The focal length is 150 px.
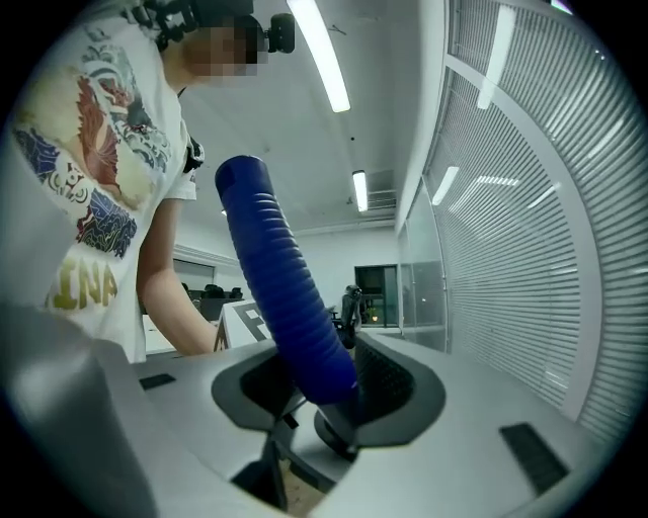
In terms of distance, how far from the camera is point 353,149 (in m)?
2.85

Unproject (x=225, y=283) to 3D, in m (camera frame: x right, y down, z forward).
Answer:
(-3.956, 0.994, 5.257)

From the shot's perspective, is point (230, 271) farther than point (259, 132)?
Yes

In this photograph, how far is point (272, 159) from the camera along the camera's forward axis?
115.72 inches

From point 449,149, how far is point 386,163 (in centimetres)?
265.2

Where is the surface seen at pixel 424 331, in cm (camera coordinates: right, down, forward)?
(153.4, 115.4, 203.8)

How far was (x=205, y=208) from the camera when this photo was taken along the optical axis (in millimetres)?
4251

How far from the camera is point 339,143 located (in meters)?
2.67

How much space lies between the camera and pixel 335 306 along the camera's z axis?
4.67m

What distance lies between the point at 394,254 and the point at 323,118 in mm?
4000

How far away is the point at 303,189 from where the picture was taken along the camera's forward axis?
405.1cm

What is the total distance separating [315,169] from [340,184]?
2.807ft

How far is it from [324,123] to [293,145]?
0.77 meters

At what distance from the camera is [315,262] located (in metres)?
5.15

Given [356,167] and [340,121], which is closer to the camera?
[340,121]

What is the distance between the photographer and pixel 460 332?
40.11 inches

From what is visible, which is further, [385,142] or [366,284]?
[366,284]
